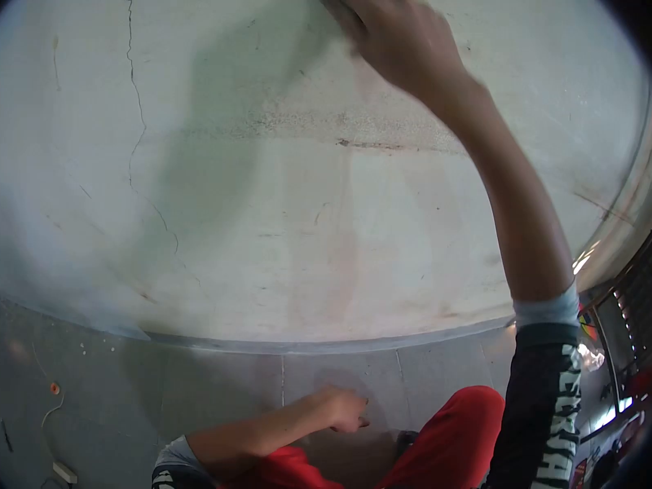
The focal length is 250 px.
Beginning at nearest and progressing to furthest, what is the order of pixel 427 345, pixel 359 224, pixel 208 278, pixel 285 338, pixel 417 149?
pixel 417 149, pixel 359 224, pixel 208 278, pixel 285 338, pixel 427 345

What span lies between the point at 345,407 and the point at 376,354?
1.749 feet

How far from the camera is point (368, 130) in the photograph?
0.277 metres

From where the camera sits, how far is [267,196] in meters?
0.335

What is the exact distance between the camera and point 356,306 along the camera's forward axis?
57.2 centimetres

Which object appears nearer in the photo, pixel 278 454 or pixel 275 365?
pixel 278 454

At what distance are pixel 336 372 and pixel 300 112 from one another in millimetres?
747

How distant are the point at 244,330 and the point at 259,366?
0.177 m

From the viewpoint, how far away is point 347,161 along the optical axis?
307 mm

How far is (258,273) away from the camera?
17.87 inches

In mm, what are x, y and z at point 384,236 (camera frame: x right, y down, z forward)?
(98, -13, 417)

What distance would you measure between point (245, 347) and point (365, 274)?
483mm

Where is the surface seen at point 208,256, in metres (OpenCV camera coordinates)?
(-0.208, 0.021, 0.409)

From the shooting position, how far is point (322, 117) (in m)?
0.261

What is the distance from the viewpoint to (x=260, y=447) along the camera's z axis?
0.243m

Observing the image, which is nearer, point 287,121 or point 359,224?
point 287,121

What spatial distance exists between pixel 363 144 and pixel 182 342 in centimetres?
80.8

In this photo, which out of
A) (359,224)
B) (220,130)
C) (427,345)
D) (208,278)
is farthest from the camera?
(427,345)

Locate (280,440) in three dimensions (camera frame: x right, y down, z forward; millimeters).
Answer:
(-54, 262, 254)

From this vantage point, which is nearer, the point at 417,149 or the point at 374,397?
the point at 417,149

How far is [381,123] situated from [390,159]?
0.053 metres

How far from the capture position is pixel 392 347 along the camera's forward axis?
81.3cm

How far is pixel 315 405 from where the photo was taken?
0.290 metres
